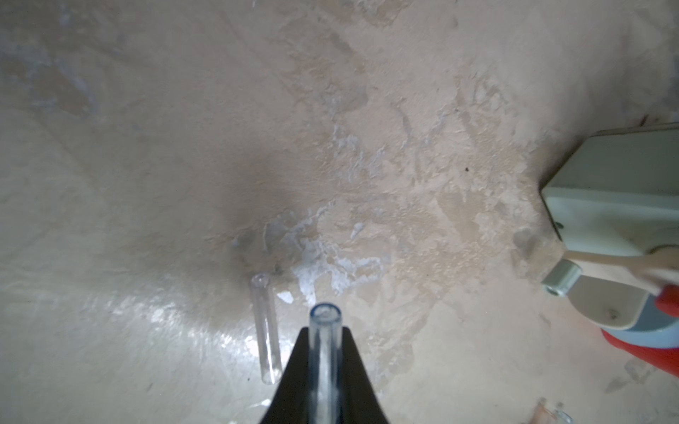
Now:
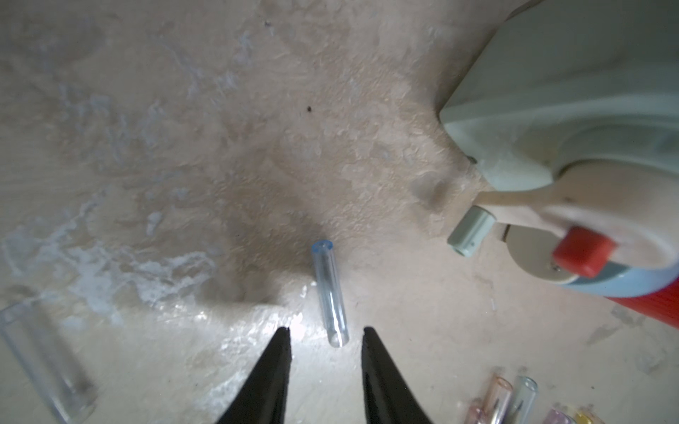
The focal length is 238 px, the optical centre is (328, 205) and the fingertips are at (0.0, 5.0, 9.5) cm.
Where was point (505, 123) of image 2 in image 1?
[611, 209]
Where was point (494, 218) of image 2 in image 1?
[581, 271]
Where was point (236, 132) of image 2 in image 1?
[421, 176]
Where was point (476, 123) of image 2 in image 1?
[582, 204]
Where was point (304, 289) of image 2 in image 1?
[432, 301]
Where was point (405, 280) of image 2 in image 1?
[496, 308]
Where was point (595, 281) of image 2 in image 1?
[648, 330]
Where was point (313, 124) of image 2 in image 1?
[466, 180]
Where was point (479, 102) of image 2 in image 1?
[589, 190]
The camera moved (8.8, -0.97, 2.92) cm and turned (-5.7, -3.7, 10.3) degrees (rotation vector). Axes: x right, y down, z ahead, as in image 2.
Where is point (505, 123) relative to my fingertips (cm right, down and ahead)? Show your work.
Same point in image 1: (611, 209)
Lens distortion: small
Without the rotation = (611, 209) rotated by (5.7, 3.7, -10.3) degrees = (649, 127)
Parallax in x = 649 - 505 = 144 px
Pixels from centre = 649 - 328 = 321 px
Depth = (focal length × move right - pixels from centre × move ahead) / parallax = (238 × 8.8 - 321 × 2.92) / 144 = (2094.4 - 937.32) / 144 = 1157.08 / 144 = 8.0 cm
Right of the camera ≈ 6.0 cm
Down from the camera ≈ -2.6 cm
From the fingertips = (right, down, depth) - fingertips = (6.0, -2.6, 8.0) - (0.0, 5.0, 9.5) = (6.0, -7.6, -1.5) cm
Is that point where the fingertips would close? no
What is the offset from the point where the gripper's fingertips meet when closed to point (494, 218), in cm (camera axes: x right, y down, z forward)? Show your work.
Same point in image 1: (581, 271)
Lens distortion: small
Without the rotation = (581, 271) rotated by (5.7, 3.7, -10.3) degrees = (619, 200)
Parallax in x = 619 - 494 = 125 px
Pixels from centre = 619 - 328 = 291 px
Depth = (focal length × move right - pixels from centre × move ahead) / parallax = (238 × 8.8 - 291 × 2.92) / 125 = (2094.4 - 849.72) / 125 = 1244.68 / 125 = 10.0 cm
Right of the camera = (x - centre x) × depth / focal length = (494 - 328) × 10.0 / 238 = 7.0 cm
Down from the camera = (y - centre y) × depth / focal length = (218 - 205) × 10.0 / 238 = 0.5 cm
From the fingertips = (right, down, depth) - fingertips = (7.0, 0.5, 10.0) - (0.0, 5.0, 9.5) = (7.0, -4.5, 0.5) cm
Is that point where the fingertips would close? no
